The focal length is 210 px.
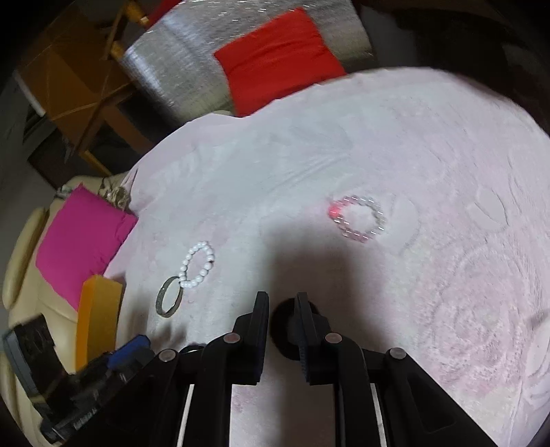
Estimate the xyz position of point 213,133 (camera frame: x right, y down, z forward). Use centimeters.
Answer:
(-17.2, -29.1, 49.1)

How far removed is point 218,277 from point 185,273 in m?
0.070

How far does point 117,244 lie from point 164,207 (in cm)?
25.0

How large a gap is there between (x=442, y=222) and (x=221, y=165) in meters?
0.376

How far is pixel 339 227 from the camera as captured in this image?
0.594 ft

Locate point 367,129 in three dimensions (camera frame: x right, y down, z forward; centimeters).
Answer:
(12.0, -15.2, 23.7)

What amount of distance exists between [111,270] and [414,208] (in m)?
0.669

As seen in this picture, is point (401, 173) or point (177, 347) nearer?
point (401, 173)

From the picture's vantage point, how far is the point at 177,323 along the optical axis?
0.225 meters

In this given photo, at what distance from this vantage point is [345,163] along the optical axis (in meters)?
0.219

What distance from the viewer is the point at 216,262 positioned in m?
0.239

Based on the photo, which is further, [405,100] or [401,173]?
[405,100]

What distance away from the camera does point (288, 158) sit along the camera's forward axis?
276mm

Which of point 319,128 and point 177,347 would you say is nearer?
point 177,347

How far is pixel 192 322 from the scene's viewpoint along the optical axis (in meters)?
0.213

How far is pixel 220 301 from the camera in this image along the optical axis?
20.7 centimetres

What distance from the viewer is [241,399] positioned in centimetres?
14.2
